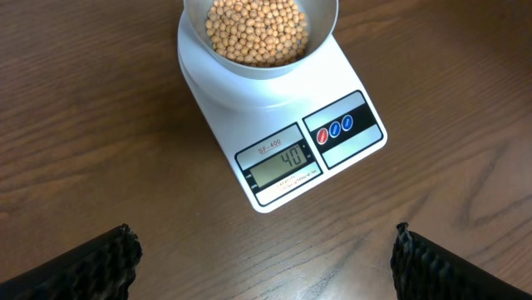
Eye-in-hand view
Q1. how long the display is? I need it in inches.
A1. around 2.0 in

Q2. What would you say the width of the display is? I need it in inches.
A2. Approximately 0.8 in.

Q3. what is distance of the scale to the camera
I need it in inches.
A3. 10.1 in.

